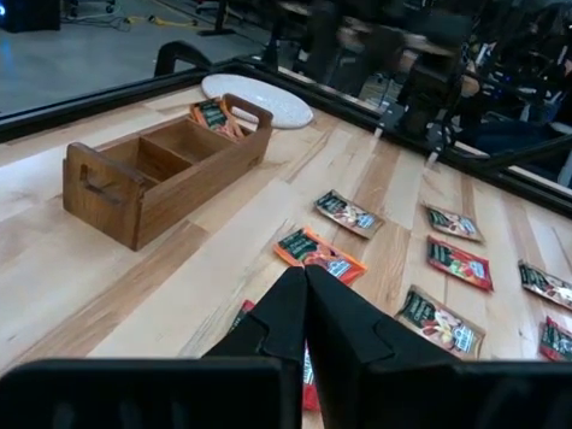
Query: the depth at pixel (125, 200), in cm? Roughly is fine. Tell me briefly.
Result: In this image, the depth of pixel (125, 200) is roughly 29 cm.
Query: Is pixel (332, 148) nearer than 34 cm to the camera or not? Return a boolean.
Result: false
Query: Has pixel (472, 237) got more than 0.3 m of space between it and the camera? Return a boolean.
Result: true
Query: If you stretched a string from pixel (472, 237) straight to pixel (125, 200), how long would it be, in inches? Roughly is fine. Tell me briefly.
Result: In the real scene, pixel (472, 237) and pixel (125, 200) are separated by 17 in, point to point.
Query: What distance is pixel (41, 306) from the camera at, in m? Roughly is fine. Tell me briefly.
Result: The distance from the camera to pixel (41, 306) is 0.24 m.
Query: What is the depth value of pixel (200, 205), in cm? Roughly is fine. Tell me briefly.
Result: Pixel (200, 205) lies at roughly 38 cm from the camera.
